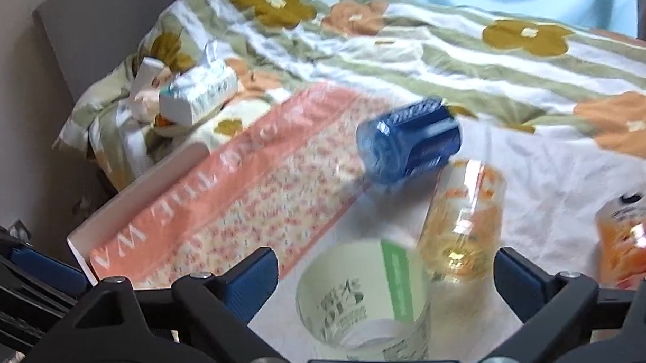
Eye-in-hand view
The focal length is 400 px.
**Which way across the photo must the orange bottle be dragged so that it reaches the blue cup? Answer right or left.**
left

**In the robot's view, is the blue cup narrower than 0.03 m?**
nope

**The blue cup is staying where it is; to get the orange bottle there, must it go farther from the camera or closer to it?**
farther

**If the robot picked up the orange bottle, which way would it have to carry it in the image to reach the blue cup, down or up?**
up

